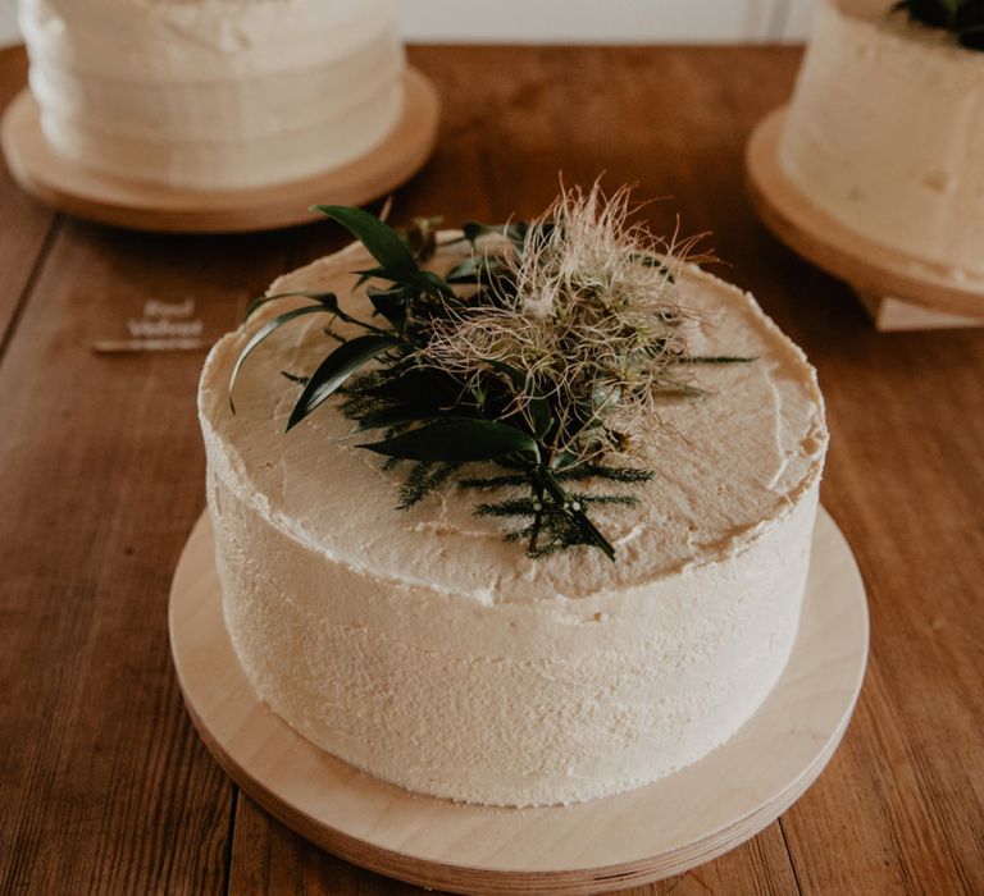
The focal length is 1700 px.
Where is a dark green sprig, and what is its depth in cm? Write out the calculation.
Position in the image: (452, 402)
Endpoints: (318, 206), (629, 506)
Size in pixels = sqrt((629 - 318)^2 + (506 - 206)^2) = 432 px
Actual size ≈ 17.7 cm
Depth = focal length * actual size / size in pixels = 1700 * 17.7 / 432 = 69.7 cm
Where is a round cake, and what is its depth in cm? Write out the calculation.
Position in the image: (496, 613)
Endpoints: (219, 577), (803, 572)
Size in pixels = sqrt((803 - 219)^2 + (577 - 572)^2) = 584 px
Actual size ≈ 23.6 cm
Depth = focal length * actual size / size in pixels = 1700 * 23.6 / 584 = 68.7 cm
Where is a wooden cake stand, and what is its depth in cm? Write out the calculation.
Position in the image: (534, 833)
Endpoints: (222, 762), (832, 752)
Size in pixels = sqrt((832 - 222)^2 + (762 - 752)^2) = 610 px
Actual size ≈ 25.8 cm
Depth = focal length * actual size / size in pixels = 1700 * 25.8 / 610 = 71.9 cm
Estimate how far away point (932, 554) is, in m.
0.896
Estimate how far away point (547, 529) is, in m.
0.667
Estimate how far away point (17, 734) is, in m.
0.780
